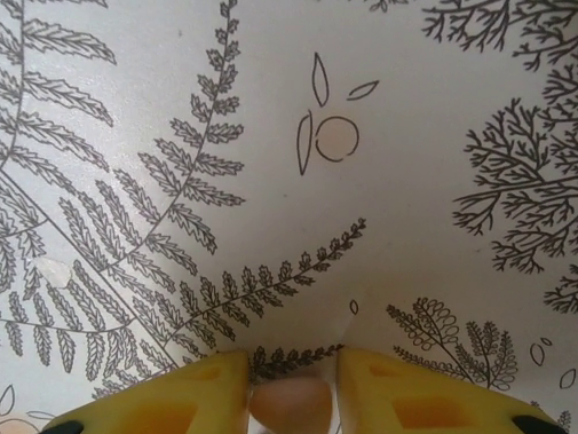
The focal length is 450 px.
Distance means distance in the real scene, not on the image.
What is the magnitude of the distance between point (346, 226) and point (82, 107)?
4.8cm

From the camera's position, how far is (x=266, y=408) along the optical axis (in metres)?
0.090

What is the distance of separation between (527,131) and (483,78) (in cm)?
1.2

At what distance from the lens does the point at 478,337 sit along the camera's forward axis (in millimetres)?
89

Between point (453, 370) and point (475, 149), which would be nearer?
point (475, 149)

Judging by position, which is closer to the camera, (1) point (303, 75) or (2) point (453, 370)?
(1) point (303, 75)

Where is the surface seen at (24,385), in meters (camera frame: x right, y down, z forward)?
(-0.058, 0.037, 0.098)

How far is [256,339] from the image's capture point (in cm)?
9.1

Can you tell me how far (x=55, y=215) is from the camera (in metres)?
0.079

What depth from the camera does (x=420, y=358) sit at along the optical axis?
0.302ft

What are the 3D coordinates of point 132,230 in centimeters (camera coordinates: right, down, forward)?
(-2.8, 0.2, 8.0)

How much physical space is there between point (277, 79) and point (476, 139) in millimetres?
33

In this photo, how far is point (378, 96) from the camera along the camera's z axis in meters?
0.068

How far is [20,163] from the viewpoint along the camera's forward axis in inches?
2.93

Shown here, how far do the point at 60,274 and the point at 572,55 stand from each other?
94mm

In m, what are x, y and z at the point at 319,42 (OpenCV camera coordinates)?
(0.005, -0.026, 0.065)

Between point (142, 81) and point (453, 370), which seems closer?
point (142, 81)

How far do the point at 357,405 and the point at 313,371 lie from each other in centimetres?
2.4

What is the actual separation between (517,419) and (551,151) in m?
0.041

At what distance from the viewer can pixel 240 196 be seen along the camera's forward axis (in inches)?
3.01

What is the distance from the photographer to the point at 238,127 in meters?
0.071
